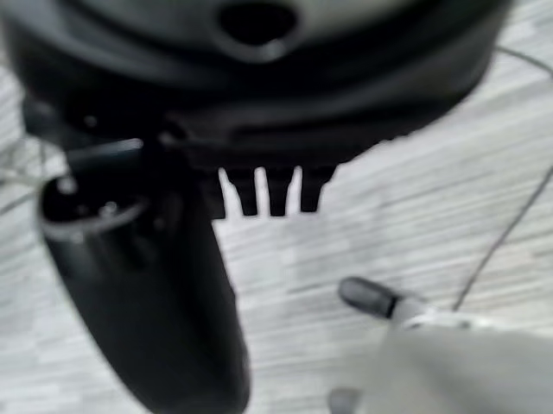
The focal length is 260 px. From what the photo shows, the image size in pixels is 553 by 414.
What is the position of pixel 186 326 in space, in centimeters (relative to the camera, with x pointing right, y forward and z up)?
(-2.4, 7.0, -3.0)

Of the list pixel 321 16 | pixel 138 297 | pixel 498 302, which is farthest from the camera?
pixel 498 302

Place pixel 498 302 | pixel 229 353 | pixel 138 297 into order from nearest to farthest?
1. pixel 138 297
2. pixel 229 353
3. pixel 498 302

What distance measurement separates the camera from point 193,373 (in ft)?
0.254

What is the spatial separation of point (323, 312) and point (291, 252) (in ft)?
0.534

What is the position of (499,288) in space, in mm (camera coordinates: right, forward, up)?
(446, 518, -145)

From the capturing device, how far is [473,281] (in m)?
0.534

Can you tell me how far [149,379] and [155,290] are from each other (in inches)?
1.29

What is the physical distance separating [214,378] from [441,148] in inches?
26.41

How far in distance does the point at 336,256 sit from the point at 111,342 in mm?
594

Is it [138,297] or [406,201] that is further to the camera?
[406,201]

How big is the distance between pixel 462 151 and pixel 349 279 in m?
0.375

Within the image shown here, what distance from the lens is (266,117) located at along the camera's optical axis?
0.174 feet

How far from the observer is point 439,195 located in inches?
22.64

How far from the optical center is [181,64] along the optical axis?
1.72 inches

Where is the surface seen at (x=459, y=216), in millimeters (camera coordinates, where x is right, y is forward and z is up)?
(392, 558, -2)

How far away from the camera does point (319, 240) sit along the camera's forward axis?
25.47 inches

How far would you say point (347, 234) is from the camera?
2.048ft

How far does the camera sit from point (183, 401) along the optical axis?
0.268 feet

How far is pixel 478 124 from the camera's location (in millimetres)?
571

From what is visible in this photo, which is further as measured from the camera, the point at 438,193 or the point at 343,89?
the point at 438,193

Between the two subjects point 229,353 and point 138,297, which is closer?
point 138,297

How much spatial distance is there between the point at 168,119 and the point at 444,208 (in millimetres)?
646
